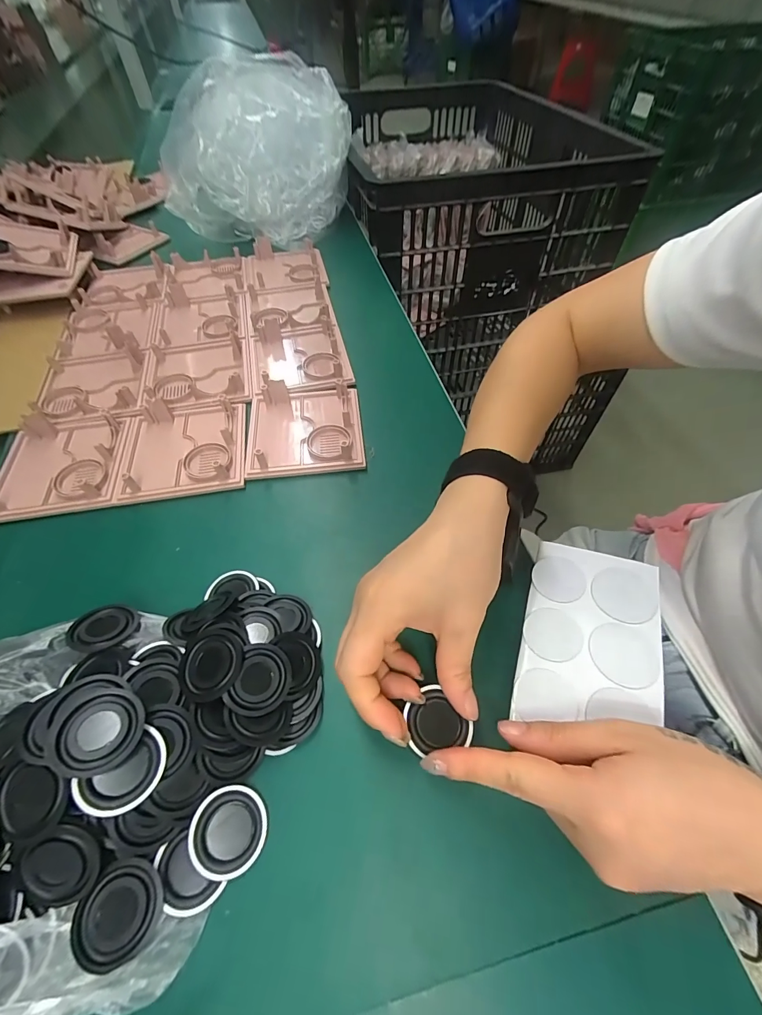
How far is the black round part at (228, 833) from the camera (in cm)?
21.2
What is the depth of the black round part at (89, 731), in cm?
19.8
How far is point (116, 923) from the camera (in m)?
0.187
